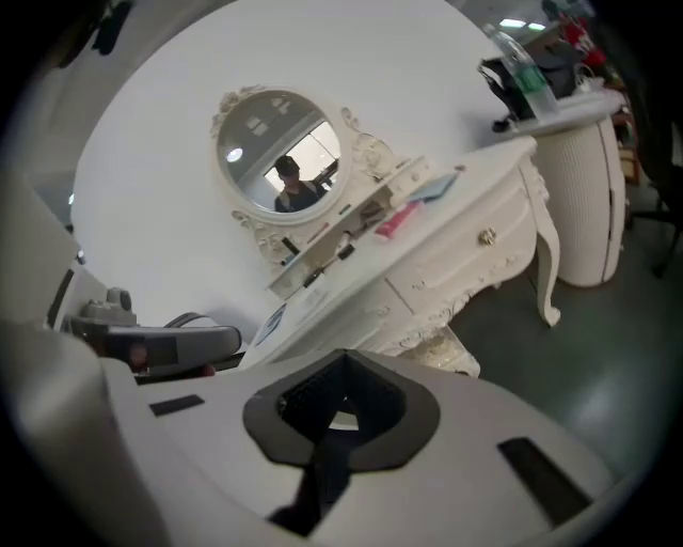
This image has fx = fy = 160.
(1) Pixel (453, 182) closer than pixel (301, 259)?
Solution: Yes.
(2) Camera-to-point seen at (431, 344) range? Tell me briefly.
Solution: 0.427 m or so.
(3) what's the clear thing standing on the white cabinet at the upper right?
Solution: a plastic bottle
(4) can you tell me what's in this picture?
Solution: it's a tilted fisheye view of an ornate white dressing table with small items on top and a mirror reflecting a person in a dark cap, with part of a gripper in the foreground.
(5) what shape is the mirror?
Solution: it's round, roughly an oval.
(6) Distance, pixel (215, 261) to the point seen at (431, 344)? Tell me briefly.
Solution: About 0.923 m.
